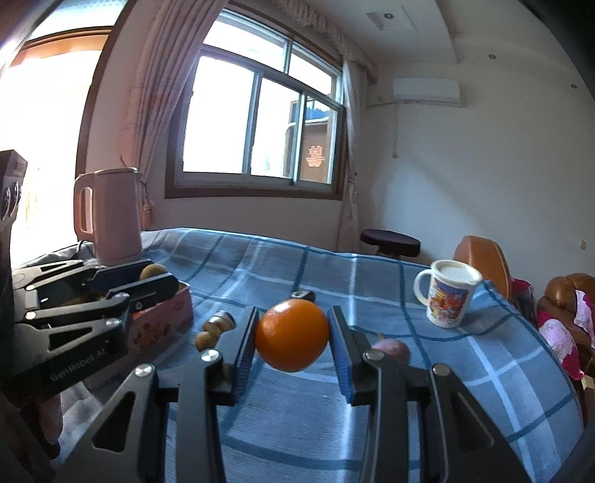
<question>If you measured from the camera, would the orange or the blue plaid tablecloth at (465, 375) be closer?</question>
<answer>orange</answer>
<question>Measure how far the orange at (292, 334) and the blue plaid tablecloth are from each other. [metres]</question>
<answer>0.272</answer>
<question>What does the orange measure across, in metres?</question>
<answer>0.038</answer>
